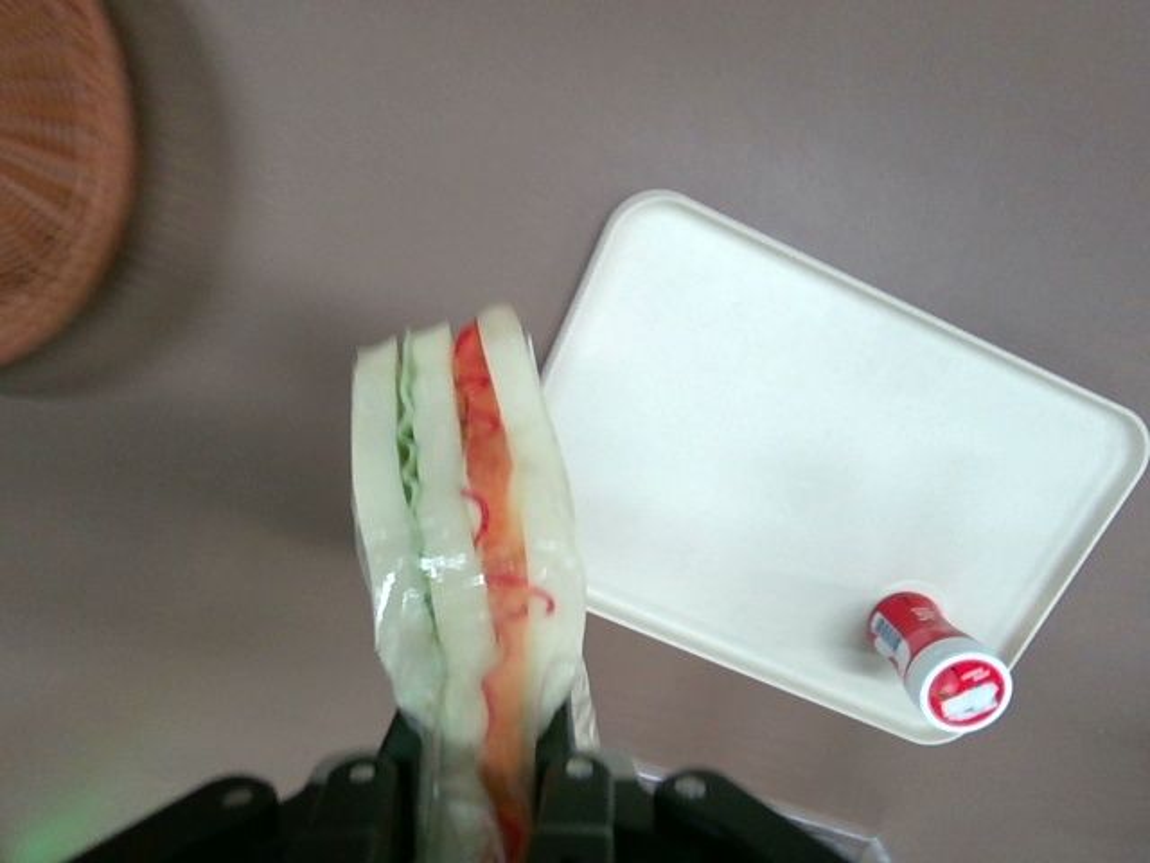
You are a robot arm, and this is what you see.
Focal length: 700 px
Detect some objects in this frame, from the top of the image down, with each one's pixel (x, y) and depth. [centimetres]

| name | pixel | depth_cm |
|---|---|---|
| brown wicker basket | [67, 148] | 39.7 |
| white tray | [762, 444] | 45.3 |
| red and white bottle | [955, 680] | 40.8 |

